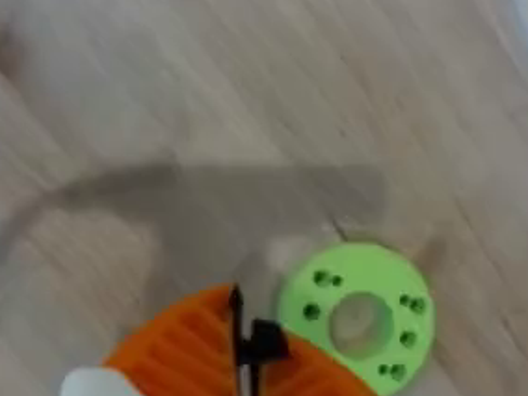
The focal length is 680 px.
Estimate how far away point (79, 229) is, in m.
0.360
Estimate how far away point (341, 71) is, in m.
0.369
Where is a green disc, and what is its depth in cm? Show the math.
Pixel: (354, 298)
Opposite edges: (304, 264), (426, 352)
Apparent size = √((426 − 304)² + (352 − 264)²) = 150 px
True size ≈ 8.6 cm
Depth = focal length × true size ÷ apparent size = 680 × 8.6 ÷ 150 = 39.0 cm
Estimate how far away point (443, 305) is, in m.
0.397
